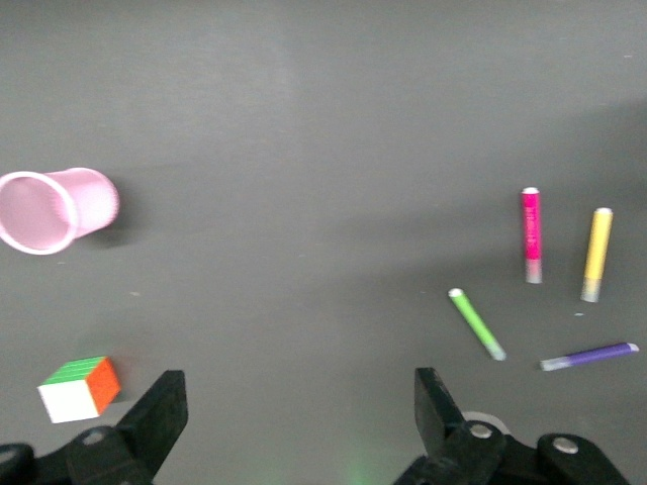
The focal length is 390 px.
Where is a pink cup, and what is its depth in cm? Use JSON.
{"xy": [56, 209], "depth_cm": 47.9}
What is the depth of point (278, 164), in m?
0.493
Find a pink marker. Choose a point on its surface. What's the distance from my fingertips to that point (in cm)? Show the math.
Where the fingertips would meet: at (302, 394), depth ≈ 16.4 cm
Pink marker: at (531, 232), depth ≈ 51.5 cm
Forward = object depth - fingertip depth = 51.5 - 16.4 = 35.1 cm
Right of the fingertips ≈ 28.1 cm
Down from the fingertips ≈ -8.1 cm
Total distance = √(forward² + right² + down²) = √(35.1² + 28.1² + (-8.1)²) = 45.7 cm
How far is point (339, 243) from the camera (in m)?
0.522
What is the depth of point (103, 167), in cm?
49.2
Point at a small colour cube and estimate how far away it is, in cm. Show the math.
Pixel: (78, 388)
Edge pixels: (71, 362), (89, 419)
Size in the image = √((89 - 71)² + (419 - 362)²) = 60 px
Real size ≈ 8.5 cm
Depth = focal length · real size / size in the image = 390 · 8.5 / 60 = 55.2 cm
